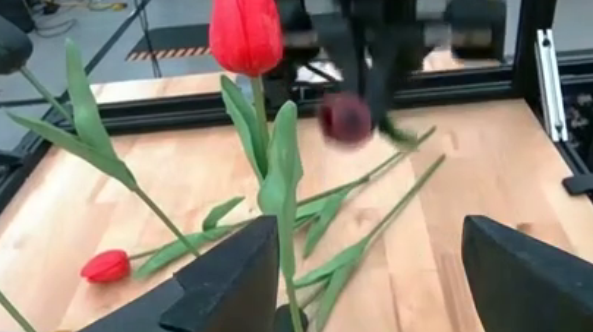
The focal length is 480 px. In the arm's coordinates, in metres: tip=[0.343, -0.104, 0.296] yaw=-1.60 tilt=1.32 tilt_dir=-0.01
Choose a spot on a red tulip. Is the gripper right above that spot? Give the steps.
Red tulip: pixel (245, 25)
Where the gripper would land: below the image
Error right in the image ≈ -0.047 m
Error up in the image ≈ 0.136 m
Image right, in the arm's axes = (cos(yaw), sin(yaw)) = (cos(-1.60), sin(-1.60)) = (-0.029, -1.000)
Image up, in the arm's axes = (-sin(yaw), cos(yaw)) = (1.000, -0.029)
Move = error right × image right + error up × image up = -0.047 × (-0.029, -1.000) + 0.136 × (1.000, -0.029) = (0.137, 0.043) m
New position = tip + move = (0.343, -0.104) + (0.137, 0.043) = (0.480, -0.061) m
Length of the move = √(0.137² + 0.043²) = 0.144 m
Lined up (within 0.02 m)? 0.144 ≥ 0.02, so no
